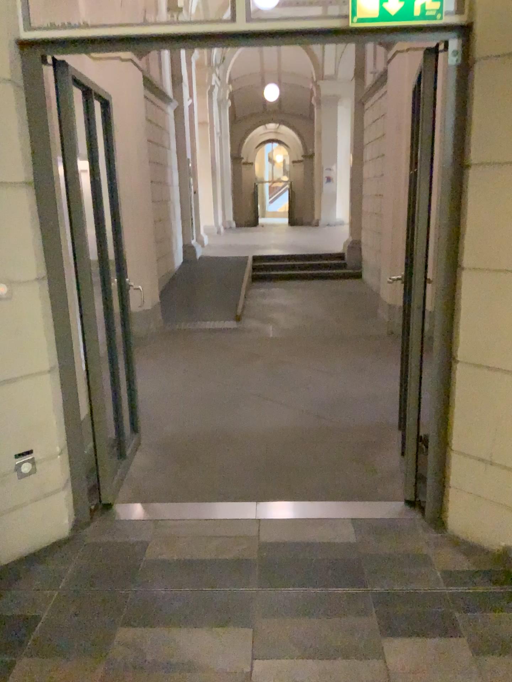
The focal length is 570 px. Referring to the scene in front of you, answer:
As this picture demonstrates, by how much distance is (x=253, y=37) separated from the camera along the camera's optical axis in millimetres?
2303

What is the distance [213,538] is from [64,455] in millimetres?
790

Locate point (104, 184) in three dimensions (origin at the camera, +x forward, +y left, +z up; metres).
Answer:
(2.98, 0.79, 0.79)

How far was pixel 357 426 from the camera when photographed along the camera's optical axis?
3840 millimetres

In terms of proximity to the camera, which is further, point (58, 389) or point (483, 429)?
point (58, 389)

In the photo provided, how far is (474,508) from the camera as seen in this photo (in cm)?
250

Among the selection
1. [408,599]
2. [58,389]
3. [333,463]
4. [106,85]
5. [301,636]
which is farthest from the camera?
[106,85]

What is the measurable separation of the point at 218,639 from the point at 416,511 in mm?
1203

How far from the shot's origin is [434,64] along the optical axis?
2326 millimetres

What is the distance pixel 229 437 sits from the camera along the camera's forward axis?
3758 mm

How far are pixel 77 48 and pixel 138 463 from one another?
2234 millimetres

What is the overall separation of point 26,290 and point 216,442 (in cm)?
171

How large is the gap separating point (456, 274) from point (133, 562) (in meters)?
1.87

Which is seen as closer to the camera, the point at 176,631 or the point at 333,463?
the point at 176,631

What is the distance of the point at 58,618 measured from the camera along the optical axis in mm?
2148

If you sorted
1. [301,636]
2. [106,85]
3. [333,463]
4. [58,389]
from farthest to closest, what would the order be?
[106,85] → [333,463] → [58,389] → [301,636]

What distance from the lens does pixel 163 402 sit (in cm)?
439

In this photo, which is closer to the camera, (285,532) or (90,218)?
(285,532)

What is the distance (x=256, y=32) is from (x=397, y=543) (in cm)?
227

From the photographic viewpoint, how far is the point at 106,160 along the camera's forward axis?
2.99m

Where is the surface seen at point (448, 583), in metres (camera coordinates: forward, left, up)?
(2.29, -0.78, -1.01)

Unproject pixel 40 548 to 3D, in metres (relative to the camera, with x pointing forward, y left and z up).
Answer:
(2.57, 0.97, -0.97)

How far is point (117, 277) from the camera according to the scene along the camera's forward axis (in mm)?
3197
